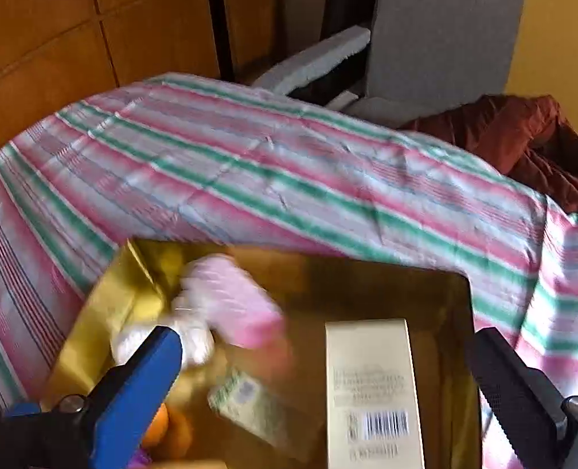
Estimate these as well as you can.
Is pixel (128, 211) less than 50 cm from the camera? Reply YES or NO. YES
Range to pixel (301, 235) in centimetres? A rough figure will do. 33 cm
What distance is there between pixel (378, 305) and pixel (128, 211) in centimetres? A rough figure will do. 30 cm
